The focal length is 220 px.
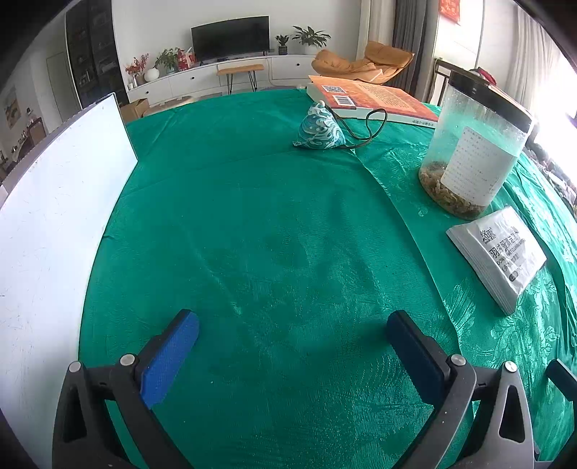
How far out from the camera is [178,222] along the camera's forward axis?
15.2 centimetres

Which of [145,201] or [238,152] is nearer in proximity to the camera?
[145,201]

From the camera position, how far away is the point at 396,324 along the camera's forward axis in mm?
95

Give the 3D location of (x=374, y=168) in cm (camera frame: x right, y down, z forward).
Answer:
(7.8, -7.5, 19.1)

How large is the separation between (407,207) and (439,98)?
2460mm

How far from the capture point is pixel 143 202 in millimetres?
167

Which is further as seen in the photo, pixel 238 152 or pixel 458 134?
pixel 238 152

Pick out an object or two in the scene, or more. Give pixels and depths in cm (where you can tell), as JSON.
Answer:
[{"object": "orange book", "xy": [371, 101], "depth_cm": 26.7}, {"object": "white board", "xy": [54, 217]}, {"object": "teal patterned pyramid pouch", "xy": [318, 127], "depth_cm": 17.7}, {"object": "green tablecloth", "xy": [252, 235], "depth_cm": 14.4}]

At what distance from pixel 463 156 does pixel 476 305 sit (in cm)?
10.9

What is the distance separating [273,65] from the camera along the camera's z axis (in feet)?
6.001

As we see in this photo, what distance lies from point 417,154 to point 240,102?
0.283 m

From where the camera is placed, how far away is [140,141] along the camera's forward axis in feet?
0.822

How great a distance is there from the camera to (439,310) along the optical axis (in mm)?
111

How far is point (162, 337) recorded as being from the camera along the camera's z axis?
7.9 centimetres

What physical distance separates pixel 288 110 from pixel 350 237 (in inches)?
9.33

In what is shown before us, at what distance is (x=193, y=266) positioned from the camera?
13.0cm

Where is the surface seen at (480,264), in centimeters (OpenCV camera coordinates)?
(14.1, 1.2, 12.1)

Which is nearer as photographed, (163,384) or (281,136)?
(163,384)
